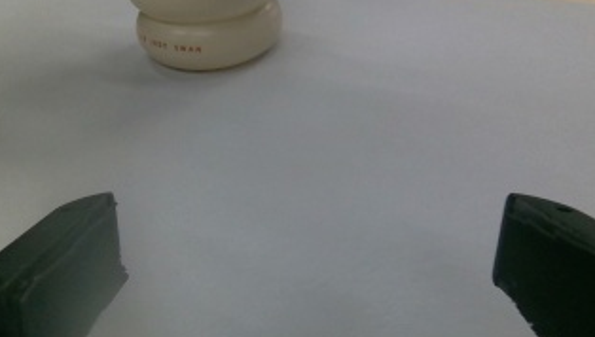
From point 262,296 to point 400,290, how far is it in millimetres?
49

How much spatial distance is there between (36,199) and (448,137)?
0.202 meters

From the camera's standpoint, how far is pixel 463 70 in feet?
0.863

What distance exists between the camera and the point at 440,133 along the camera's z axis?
0.711 ft

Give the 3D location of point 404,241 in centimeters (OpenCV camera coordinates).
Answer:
(4.2, 2.9, 16.4)

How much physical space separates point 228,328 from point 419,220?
88 millimetres

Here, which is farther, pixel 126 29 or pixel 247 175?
pixel 126 29

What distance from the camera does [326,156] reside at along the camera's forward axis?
0.204 metres

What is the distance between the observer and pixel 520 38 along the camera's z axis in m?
0.294

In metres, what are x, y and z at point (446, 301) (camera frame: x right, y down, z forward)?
(0.051, 0.046, 0.144)

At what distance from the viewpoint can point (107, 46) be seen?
30.4 cm

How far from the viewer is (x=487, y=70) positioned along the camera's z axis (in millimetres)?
262

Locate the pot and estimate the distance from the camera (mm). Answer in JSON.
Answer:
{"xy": [209, 12], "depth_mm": 240}

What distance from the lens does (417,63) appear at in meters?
0.273

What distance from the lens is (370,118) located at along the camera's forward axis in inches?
8.96

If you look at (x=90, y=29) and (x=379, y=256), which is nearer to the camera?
(x=379, y=256)

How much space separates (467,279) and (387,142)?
8.2 cm

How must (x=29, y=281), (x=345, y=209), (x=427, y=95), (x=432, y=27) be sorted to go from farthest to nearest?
(x=432, y=27), (x=427, y=95), (x=345, y=209), (x=29, y=281)
